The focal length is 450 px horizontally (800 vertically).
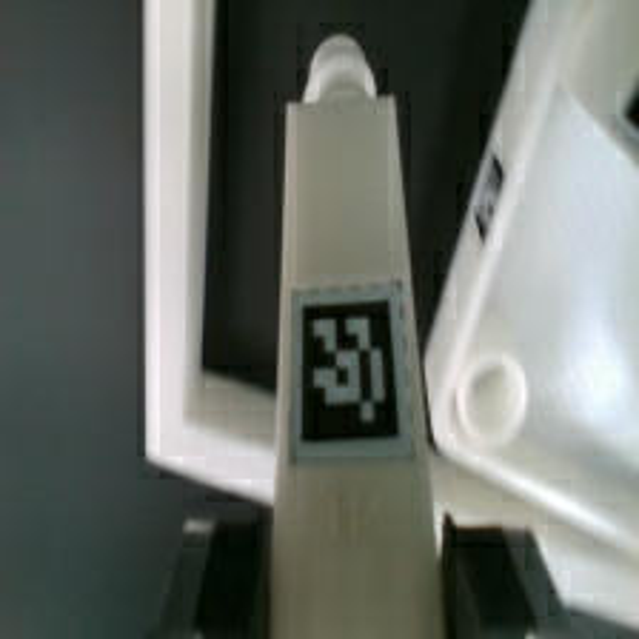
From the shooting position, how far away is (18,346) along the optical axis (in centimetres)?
27.7

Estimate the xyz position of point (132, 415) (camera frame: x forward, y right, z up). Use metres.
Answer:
(0.285, -0.120, -0.036)

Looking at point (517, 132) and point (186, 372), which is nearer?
point (517, 132)

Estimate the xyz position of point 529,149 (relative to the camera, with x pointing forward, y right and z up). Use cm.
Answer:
(18.6, 8.5, 3.8)

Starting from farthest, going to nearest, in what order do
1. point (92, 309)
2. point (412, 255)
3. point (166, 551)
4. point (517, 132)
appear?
point (166, 551), point (92, 309), point (412, 255), point (517, 132)

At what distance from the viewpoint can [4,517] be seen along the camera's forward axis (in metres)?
0.320

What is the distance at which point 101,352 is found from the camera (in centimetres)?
27.3

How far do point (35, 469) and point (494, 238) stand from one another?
29.9 centimetres

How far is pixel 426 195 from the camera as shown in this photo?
229mm

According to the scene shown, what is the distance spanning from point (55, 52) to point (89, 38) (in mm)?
19

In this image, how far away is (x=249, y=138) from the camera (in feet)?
0.751

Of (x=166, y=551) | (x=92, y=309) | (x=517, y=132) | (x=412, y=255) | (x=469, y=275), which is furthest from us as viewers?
(x=166, y=551)

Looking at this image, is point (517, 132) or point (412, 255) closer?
point (517, 132)

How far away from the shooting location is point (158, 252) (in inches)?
8.60

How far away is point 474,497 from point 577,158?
4.47 inches

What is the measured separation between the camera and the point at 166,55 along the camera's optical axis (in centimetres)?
19.1

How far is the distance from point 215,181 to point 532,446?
193 mm

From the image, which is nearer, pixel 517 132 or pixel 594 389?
pixel 517 132

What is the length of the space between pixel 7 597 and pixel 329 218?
1.229ft

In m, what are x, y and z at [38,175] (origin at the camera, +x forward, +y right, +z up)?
(0.244, -0.154, 0.042)

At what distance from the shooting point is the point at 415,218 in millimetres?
233

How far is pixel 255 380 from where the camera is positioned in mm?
269

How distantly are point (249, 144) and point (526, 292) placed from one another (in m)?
0.150
